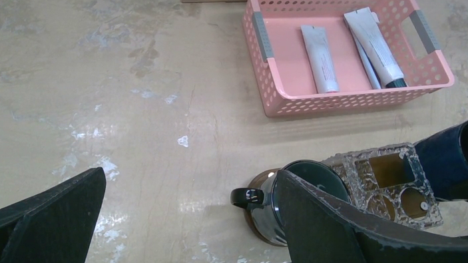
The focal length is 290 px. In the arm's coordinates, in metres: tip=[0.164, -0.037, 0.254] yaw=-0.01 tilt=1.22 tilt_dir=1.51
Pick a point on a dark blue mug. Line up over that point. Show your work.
Dark blue mug: at (450, 150)
Spot straight below the gripper: (171, 215)
Gap right in the picture ≈ 0.306 m
Gap up in the picture ≈ 0.065 m
Picture right, in the arm's axes = (cos(yaw), sin(yaw)) = (cos(-0.01), sin(-0.01)) = (1.000, -0.010)
Picture up, in the arm's axes = (-sin(yaw), cos(yaw)) = (0.010, 1.000)
Move = gap right * picture right + gap up * picture up = 0.306 * (1.000, -0.010) + 0.065 * (0.010, 1.000) = (0.307, 0.062) m
Goal = tip + move = (0.164, -0.037) + (0.307, 0.062) = (0.471, 0.025) m
Distance to move = sqrt(0.307^2 + 0.062^2) = 0.313 m
Lined up before moving (within 0.02 m)? 0.313 >= 0.02, so no
